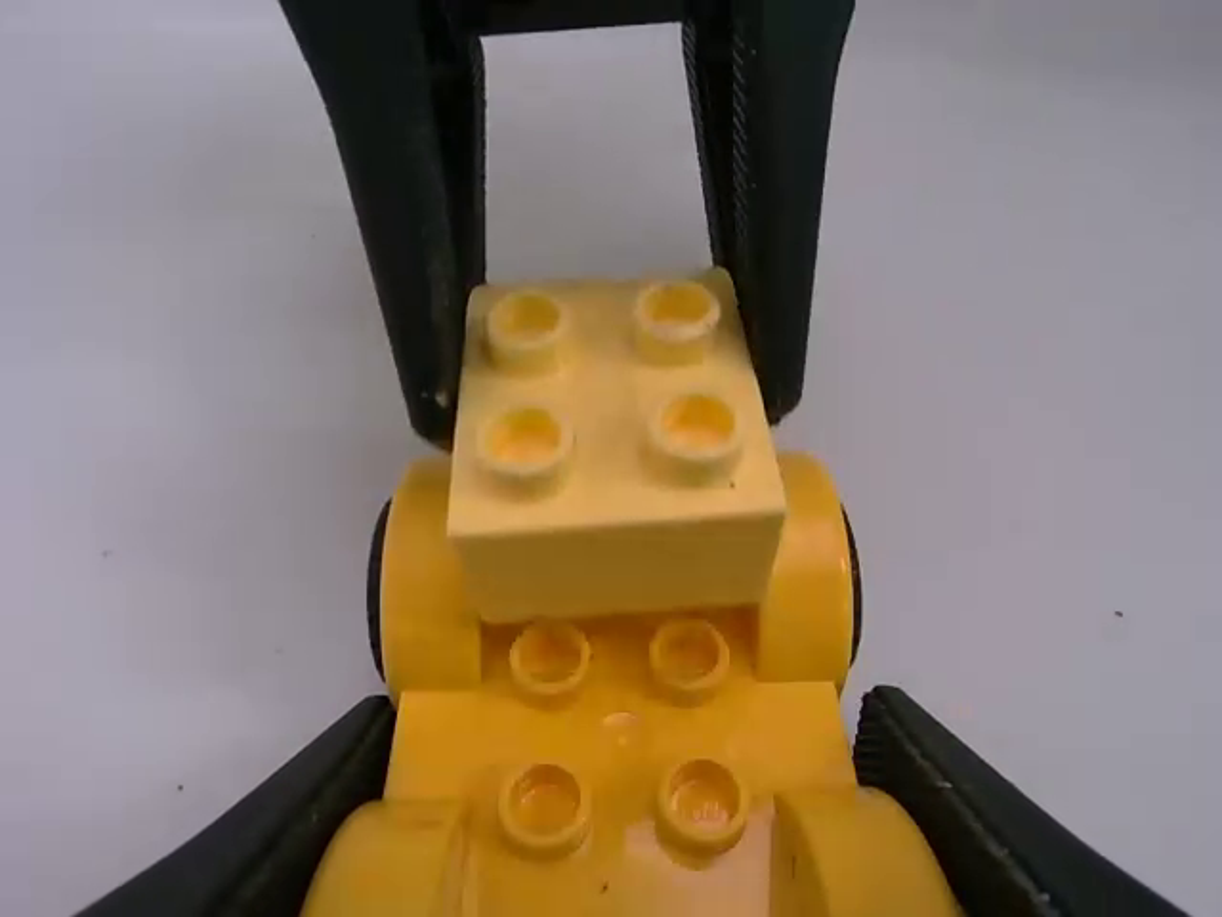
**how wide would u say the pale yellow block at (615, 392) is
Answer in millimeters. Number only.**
32

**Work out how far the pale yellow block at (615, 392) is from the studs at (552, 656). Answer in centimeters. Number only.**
3

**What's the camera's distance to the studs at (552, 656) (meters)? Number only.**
0.09

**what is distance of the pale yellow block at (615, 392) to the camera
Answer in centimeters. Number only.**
8

